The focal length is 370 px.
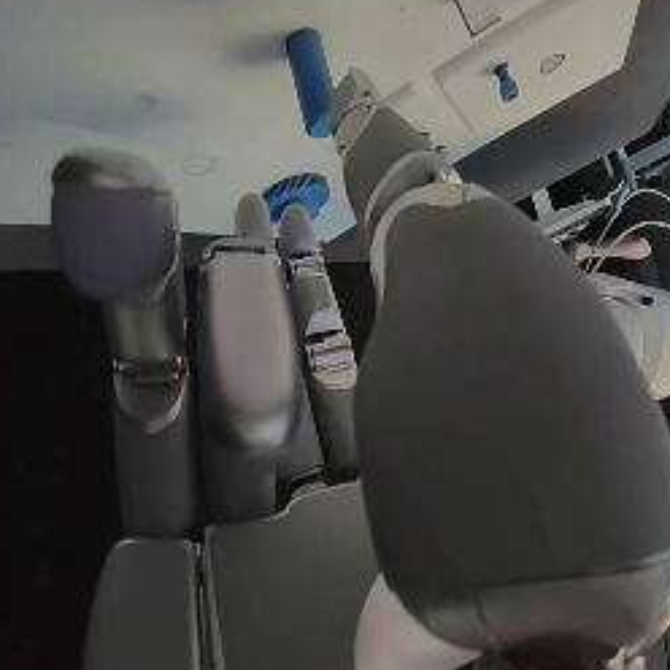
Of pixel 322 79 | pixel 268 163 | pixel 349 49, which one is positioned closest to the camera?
pixel 322 79

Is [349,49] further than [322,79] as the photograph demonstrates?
Yes

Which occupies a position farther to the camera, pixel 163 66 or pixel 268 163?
pixel 268 163

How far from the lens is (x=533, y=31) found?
6.68 inches

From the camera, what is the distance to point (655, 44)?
215mm

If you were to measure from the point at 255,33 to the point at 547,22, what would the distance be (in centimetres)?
17.6

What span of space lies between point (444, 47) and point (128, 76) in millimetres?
173

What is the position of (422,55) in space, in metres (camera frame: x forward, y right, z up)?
(0.184, 0.050, 0.133)

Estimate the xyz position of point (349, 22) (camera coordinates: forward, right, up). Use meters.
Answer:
(0.148, 0.004, 0.120)

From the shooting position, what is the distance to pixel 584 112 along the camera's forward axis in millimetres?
327

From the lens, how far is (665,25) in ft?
0.616

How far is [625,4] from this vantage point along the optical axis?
158 mm

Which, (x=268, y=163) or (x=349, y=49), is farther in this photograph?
(x=268, y=163)

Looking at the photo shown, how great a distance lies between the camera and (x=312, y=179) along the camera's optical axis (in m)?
0.283

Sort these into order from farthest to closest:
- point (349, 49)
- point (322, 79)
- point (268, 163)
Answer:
point (268, 163) > point (349, 49) > point (322, 79)

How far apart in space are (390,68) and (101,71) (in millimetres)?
155

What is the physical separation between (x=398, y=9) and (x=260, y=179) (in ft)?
0.499

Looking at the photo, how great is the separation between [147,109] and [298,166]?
0.131m

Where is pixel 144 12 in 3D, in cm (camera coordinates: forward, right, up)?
(10.6, -7.6, 9.3)

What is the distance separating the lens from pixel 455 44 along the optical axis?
0.592ft

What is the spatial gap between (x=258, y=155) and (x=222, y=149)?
0.096ft

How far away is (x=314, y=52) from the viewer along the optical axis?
0.134 meters

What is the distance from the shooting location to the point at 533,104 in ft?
0.875
